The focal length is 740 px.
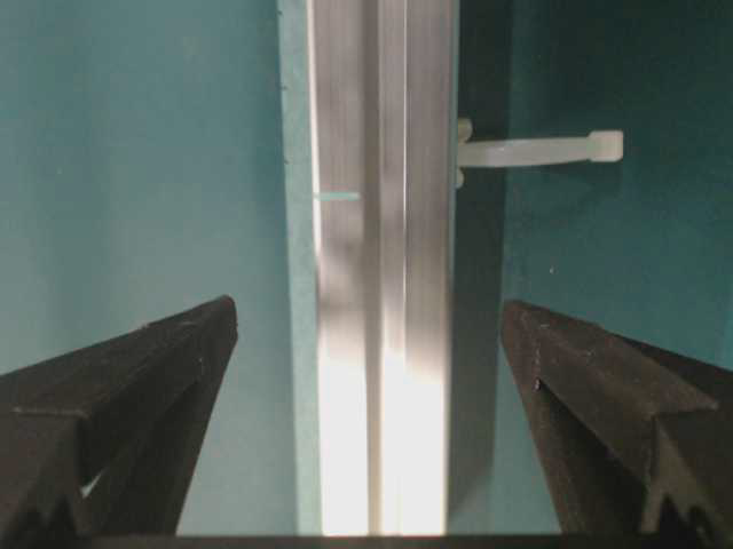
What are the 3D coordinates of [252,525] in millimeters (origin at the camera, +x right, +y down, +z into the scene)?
(-36, 79, 246)

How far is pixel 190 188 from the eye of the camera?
0.683 feet

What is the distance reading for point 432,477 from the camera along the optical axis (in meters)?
0.171

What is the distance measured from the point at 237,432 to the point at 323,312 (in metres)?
0.091

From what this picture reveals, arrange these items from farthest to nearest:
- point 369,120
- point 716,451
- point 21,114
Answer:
point 21,114 > point 369,120 > point 716,451

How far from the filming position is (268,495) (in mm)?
242

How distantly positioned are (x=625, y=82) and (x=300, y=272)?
0.338ft

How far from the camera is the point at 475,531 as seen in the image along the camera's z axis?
24.2 centimetres

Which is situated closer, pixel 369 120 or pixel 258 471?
pixel 369 120

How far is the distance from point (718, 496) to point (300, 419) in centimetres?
17.2

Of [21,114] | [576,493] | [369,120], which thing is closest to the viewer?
[576,493]

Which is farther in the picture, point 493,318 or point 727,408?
point 493,318

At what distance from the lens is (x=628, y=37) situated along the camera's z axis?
0.635 feet

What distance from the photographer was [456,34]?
0.475ft

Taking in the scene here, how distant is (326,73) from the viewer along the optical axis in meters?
0.145

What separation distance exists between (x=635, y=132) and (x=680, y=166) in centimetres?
1.6

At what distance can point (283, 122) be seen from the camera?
20.3 centimetres

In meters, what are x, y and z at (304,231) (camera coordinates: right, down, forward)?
(-0.016, -0.015, 0.211)

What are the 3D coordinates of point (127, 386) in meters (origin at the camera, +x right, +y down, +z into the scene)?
(-0.031, 0.013, 0.097)

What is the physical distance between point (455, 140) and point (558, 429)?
6.1cm

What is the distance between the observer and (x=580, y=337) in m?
0.121

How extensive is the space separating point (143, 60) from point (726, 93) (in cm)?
15.5
